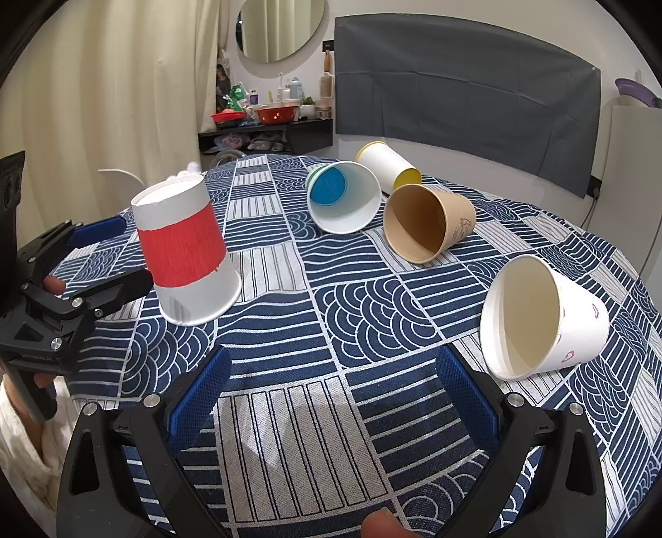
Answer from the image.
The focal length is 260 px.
Query: How far from the surface at 461,87 is the surface at 170,221?
Options: 229.3 centimeters | 155.2 centimeters | 105.1 centimeters | 71.1 centimeters
Result: 105.1 centimeters
Query: Could you work out the distance between the yellow-rimmed cup @ 387,170 and the green-banded cup @ 344,197?
Options: 4.8 centimeters | 13.4 centimeters | 22.5 centimeters | 8.0 centimeters
Result: 8.0 centimeters
Query: What depth would a depth sensor at the camera report for the brown cup @ 426,224?
Options: 25.3 centimeters | 83.9 centimeters | 46.1 centimeters | 13.9 centimeters
Result: 25.3 centimeters
Query: Range to the green-banded cup @ 344,197?
Options: 61.1 centimeters | 30.8 centimeters | 121.3 centimeters
Result: 30.8 centimeters
Query: distance camera the yellow-rimmed cup @ 387,170
Options: 70.3 centimeters | 32.5 centimeters
Result: 32.5 centimeters
